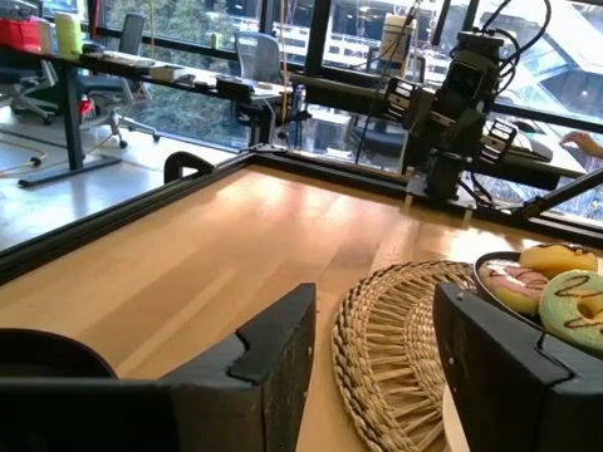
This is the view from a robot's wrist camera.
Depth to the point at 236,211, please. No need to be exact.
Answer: 59 centimetres.
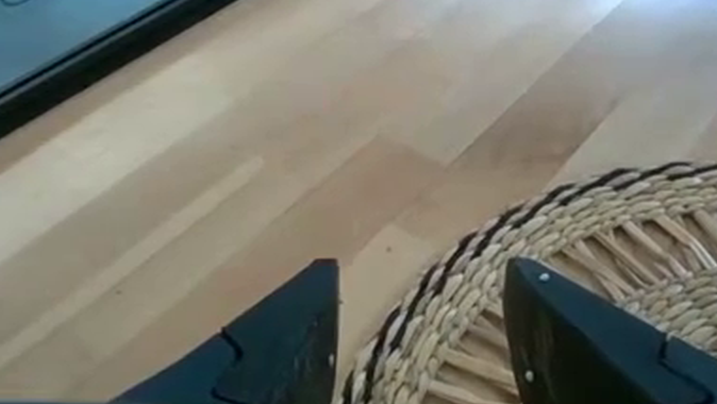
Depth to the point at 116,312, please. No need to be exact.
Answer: 28 centimetres.
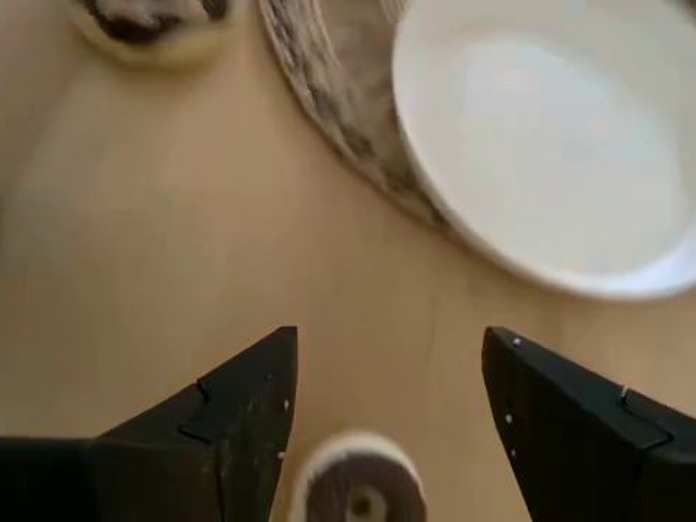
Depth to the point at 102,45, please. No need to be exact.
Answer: 20 centimetres.
